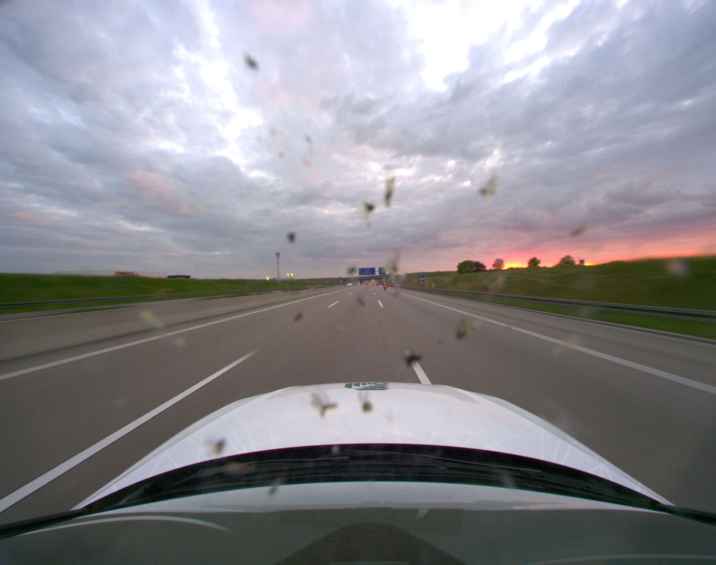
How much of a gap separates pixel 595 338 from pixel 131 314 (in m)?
13.5

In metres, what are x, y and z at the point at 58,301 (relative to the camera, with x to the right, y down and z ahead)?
(-25.02, 1.71, 21.99)

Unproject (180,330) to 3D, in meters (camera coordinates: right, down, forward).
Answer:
(-6.07, 1.63, 8.91)

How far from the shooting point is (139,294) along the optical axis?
1365 inches

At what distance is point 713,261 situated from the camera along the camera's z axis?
10621 mm

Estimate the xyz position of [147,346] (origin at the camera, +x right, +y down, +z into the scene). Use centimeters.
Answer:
(-542, 162, 673)

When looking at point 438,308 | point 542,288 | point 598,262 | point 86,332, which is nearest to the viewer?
point 86,332

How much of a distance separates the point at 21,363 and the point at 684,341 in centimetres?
1451

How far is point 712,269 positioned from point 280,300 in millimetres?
23854

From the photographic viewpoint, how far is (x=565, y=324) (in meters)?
9.07

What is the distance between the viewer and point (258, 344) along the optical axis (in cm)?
672

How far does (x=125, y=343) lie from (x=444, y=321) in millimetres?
9799

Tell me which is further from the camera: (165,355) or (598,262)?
(598,262)

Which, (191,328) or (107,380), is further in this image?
(191,328)

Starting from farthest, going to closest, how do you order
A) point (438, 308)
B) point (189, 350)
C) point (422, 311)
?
point (438, 308) → point (422, 311) → point (189, 350)

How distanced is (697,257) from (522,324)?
30.3ft

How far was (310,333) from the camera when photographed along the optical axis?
8.15m

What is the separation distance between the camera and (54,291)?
85.5ft

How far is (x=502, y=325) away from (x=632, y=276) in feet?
31.8

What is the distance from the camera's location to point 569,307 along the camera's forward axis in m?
13.2

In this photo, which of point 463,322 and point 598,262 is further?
point 598,262

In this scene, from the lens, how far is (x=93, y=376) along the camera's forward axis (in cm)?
451

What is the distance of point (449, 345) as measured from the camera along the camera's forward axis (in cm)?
640
